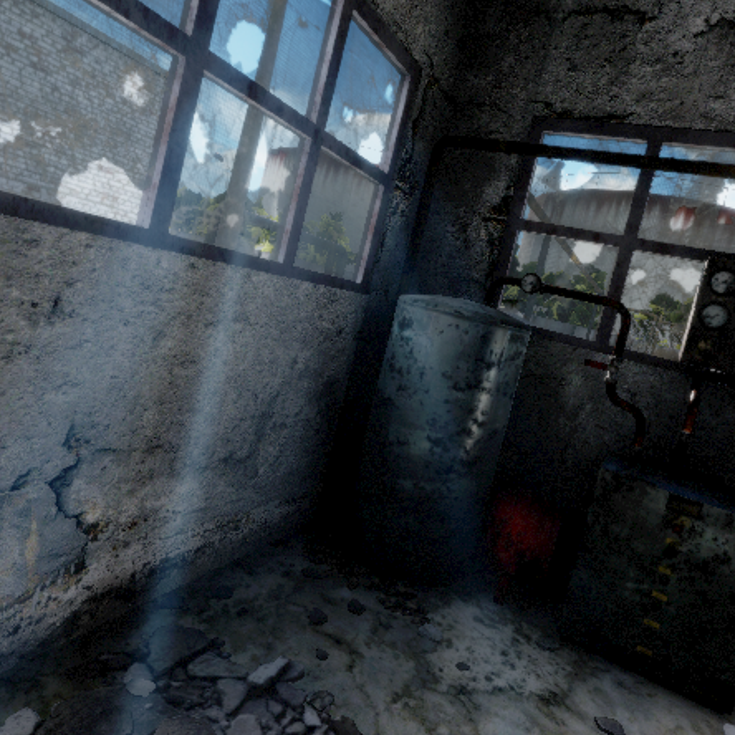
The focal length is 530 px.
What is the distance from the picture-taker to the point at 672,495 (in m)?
4.37

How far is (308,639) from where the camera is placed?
13.9ft

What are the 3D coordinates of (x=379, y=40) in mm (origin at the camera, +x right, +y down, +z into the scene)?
(132, -3077, 4737)

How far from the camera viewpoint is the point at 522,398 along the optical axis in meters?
5.97

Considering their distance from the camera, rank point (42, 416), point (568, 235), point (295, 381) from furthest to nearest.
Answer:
point (568, 235), point (295, 381), point (42, 416)

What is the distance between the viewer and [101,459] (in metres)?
3.58

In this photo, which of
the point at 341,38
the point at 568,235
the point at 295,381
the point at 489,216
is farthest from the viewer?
the point at 489,216

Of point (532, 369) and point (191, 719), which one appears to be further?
point (532, 369)

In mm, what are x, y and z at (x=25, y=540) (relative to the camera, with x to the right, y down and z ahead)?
(-1917, 958, 3319)

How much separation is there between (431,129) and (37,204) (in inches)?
173

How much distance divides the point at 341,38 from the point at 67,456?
12.3 ft

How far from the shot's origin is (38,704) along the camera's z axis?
3301mm

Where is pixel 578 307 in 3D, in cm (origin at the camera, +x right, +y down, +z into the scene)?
(1586, -464, 3780)

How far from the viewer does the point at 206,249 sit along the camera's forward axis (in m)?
3.80

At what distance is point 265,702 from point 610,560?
3.00 m

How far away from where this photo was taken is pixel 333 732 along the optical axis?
345 cm

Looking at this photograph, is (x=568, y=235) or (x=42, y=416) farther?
(x=568, y=235)

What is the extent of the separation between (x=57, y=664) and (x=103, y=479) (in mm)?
1115

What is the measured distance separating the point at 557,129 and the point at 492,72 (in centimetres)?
112

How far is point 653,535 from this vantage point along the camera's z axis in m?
4.45

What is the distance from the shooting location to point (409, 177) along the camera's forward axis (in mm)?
5824

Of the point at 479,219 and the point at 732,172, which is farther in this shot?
the point at 479,219

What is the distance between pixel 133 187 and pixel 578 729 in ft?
102
